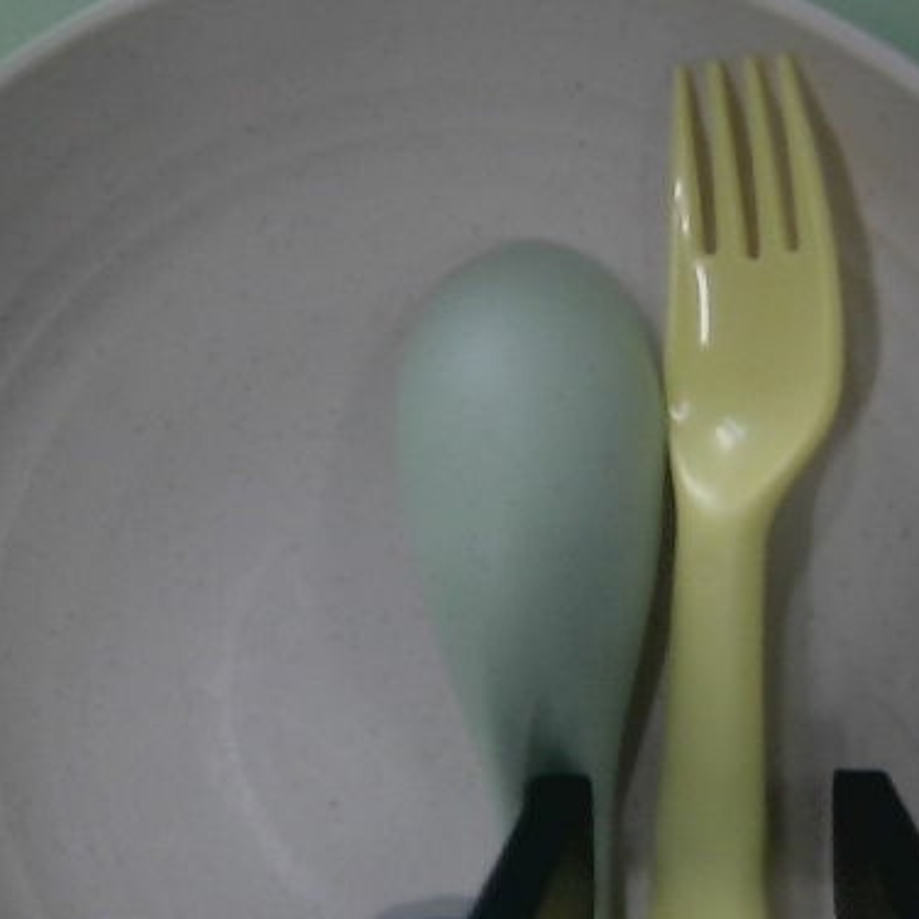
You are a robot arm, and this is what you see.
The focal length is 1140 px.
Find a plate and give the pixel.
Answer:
column 130, row 575
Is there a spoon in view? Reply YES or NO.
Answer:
YES.
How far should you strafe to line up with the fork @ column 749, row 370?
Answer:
Right 0.004 metres.
